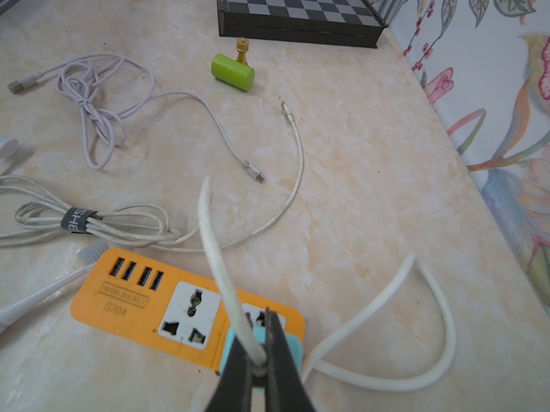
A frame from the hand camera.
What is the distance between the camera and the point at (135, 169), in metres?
Around 0.236 m
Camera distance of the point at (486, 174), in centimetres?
Around 35.2 cm
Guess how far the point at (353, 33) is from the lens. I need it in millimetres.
Around 441 mm
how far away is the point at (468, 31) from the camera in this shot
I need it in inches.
Around 15.3 in
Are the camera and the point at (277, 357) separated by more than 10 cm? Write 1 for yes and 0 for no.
0
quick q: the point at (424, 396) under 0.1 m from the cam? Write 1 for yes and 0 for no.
0
